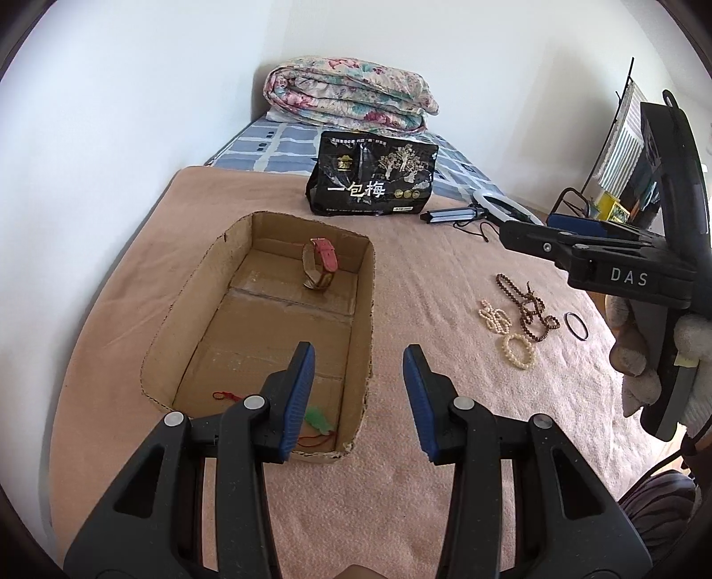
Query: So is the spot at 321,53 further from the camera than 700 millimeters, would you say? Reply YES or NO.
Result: YES.
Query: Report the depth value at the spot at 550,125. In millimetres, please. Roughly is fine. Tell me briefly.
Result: Depth: 1424 millimeters.
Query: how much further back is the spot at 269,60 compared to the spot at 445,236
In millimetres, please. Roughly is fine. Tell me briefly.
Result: 408 millimeters more distance.
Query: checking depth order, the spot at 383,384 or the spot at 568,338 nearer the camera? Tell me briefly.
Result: The spot at 383,384 is nearer the lens.
